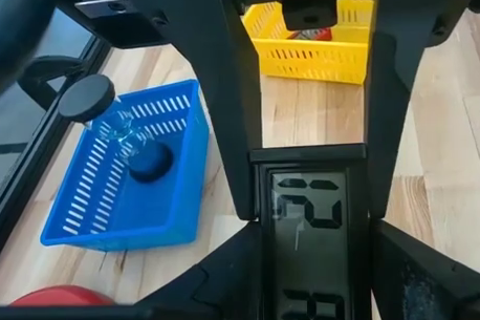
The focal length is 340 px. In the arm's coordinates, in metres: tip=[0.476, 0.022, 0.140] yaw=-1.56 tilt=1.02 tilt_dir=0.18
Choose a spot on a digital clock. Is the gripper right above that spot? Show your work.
Digital clock: at (308, 257)
Going straight down, the gripper lands at: (317, 233)
Gap right in the image ≈ -0.002 m
Gap up in the image ≈ -0.011 m
Image right, in the arm's axes = (cos(yaw), sin(yaw)) = (cos(-1.56), sin(-1.56)) = (0.011, -1.000)
Image up, in the arm's axes = (-sin(yaw), cos(yaw)) = (1.000, 0.011)
Move = gap right * image right + gap up * image up = -0.002 * (0.011, -1.000) + (-0.011) * (1.000, 0.011) = (-0.011, 0.002) m
Target = tip + move = (0.476, 0.022) + (-0.011, 0.002) = (0.465, 0.024) m
Distance to move = sqrt((-0.011)^2 + 0.002^2) = 0.011 m
Lined up (within 0.02 m)? 0.011 < 0.02, so yes
